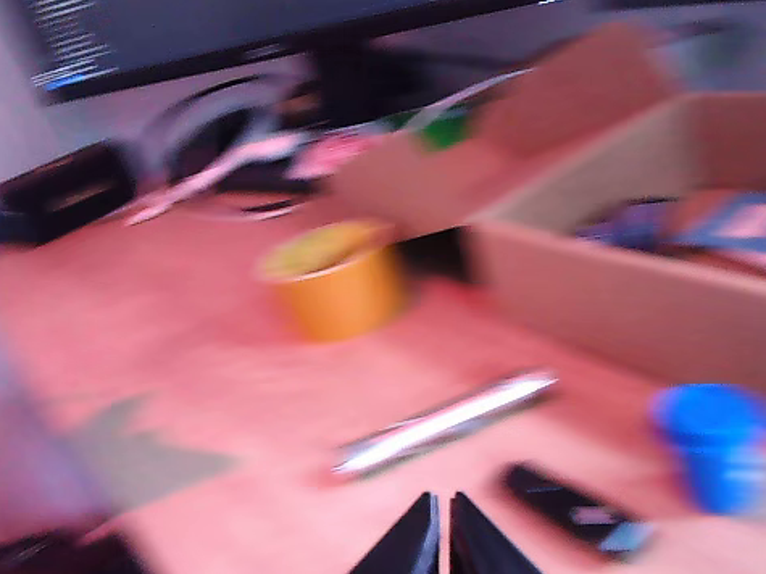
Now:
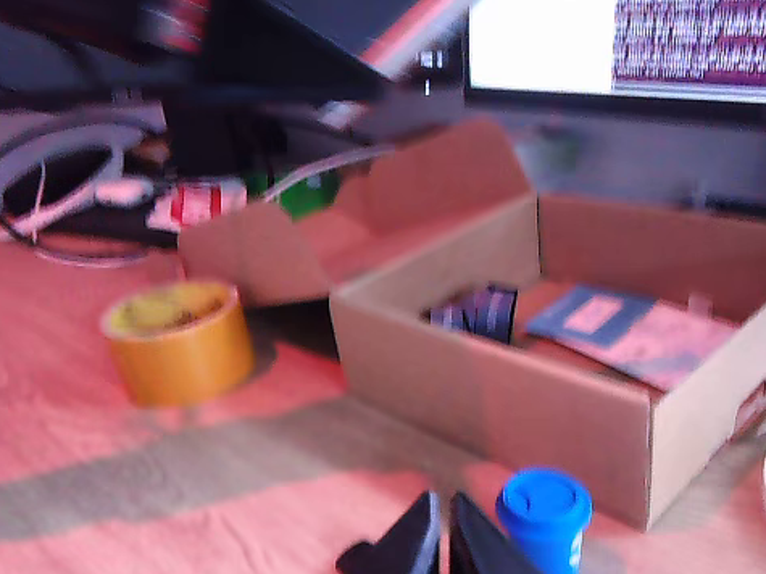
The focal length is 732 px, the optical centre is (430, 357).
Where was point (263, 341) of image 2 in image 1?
[412, 273]
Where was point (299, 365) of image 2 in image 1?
[450, 294]
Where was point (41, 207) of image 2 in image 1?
[204, 168]
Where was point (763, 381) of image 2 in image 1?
out of view
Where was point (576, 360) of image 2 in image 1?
[738, 268]
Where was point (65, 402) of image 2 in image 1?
[234, 345]
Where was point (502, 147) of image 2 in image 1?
[641, 49]
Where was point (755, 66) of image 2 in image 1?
out of view
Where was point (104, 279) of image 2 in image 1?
[259, 231]
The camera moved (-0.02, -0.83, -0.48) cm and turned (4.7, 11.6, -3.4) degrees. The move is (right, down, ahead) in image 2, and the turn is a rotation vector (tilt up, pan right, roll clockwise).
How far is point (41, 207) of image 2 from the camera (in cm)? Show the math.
In image 1: (204, 168)
Lens distortion: small
With the camera's turn undone = (204, 168) rotated by (-4.7, -11.6, 3.4) degrees = (46, 199)
Disparity in y = 199 - 207 = -8 px, too small to triangulate
Estimated depth ≈ 82.3 cm
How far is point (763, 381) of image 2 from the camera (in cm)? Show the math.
In image 1: out of view, so can't triangulate
Estimated depth ≈ 38.0 cm
